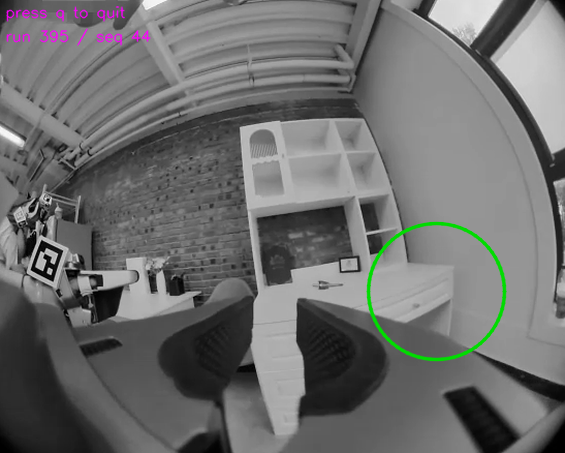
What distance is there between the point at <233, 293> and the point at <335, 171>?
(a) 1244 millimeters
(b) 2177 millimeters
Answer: a
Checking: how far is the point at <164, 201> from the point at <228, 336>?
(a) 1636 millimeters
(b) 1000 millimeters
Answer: a
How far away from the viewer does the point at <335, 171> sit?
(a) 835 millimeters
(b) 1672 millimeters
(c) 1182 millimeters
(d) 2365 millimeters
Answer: c
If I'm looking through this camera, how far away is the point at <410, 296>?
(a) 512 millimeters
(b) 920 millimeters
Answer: a
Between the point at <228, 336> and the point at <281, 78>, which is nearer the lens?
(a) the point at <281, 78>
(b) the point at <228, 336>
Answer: b
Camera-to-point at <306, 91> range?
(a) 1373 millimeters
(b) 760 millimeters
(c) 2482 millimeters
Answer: a
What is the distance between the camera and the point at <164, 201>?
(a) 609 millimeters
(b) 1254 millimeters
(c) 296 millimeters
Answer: b
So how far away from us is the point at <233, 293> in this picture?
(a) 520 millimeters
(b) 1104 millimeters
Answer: b
